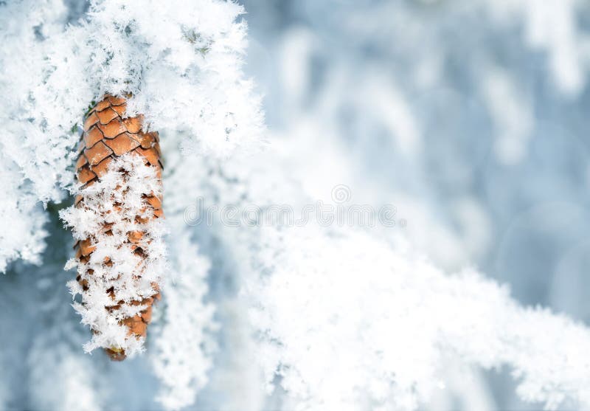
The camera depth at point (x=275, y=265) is 322 mm.
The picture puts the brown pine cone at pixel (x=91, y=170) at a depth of 262 mm.
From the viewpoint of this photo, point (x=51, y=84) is 283 mm away.
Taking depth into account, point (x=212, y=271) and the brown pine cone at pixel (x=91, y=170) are 112 mm apart.
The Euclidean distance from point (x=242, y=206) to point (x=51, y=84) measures 120 mm.
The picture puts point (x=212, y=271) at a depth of 350 mm.
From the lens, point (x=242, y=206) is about 338 mm away.
